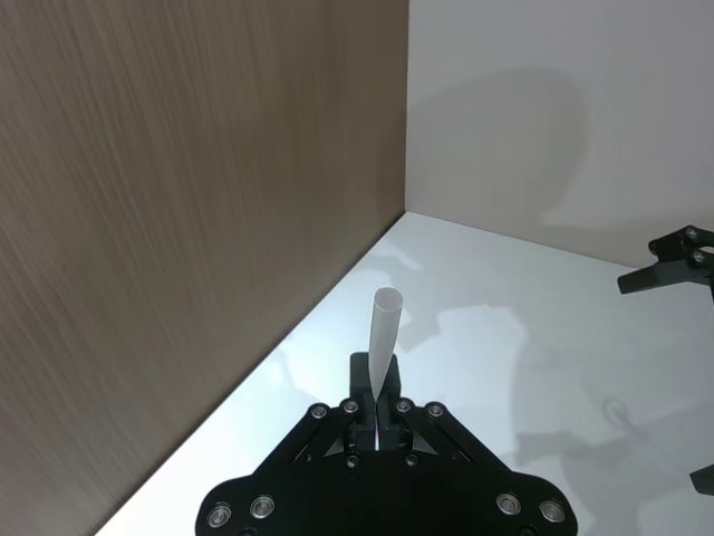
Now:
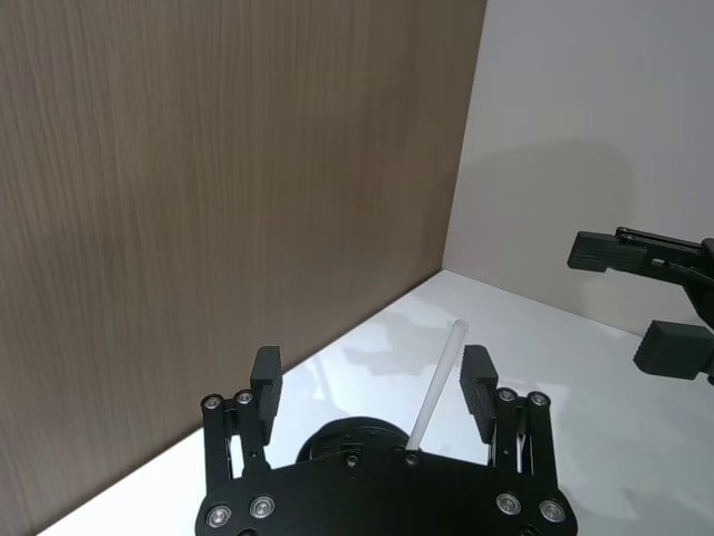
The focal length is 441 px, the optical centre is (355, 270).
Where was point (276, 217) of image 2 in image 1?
[210, 238]
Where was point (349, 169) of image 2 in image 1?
[280, 160]
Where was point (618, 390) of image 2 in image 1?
[573, 324]
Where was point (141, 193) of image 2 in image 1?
[57, 278]
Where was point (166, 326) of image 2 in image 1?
[126, 374]
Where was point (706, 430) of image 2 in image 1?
[649, 354]
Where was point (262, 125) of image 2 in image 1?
[170, 160]
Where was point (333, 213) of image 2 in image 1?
[272, 209]
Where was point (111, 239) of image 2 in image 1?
[41, 329]
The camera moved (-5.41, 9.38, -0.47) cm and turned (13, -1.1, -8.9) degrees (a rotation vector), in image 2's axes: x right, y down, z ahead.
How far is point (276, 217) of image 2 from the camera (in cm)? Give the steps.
Same point in image 1: (210, 238)
Lens distortion: small
Without the rotation = (210, 238) rotated by (-13, 1.1, 8.9) degrees = (218, 317)
Disparity in y = 317 - 217 = 100 px
Pixels from centre = 317 - 270 = 47 px
Depth = (focal length * move down - pixels from centre * move ahead) / disparity = (441 * 9.38 - 47 * (-0.47)) / 100 = (4136.58 - (-22.09)) / 100 = 4158.67 / 100 = 41.6 cm
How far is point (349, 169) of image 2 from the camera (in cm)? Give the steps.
Same point in image 1: (280, 160)
Lens distortion: small
Without the rotation = (280, 160) rotated by (-13, 1.1, 8.9) degrees = (301, 253)
Disparity in y = 253 - 169 = 84 px
Pixels from centre = 253 - 270 = -17 px
Depth = (focal length * move down - pixels from centre * move ahead) / disparity = (441 * 9.38 - (-17) * (-0.47)) / 84 = (4136.58 - 7.99) / 84 = 4128.59 / 84 = 49.1 cm
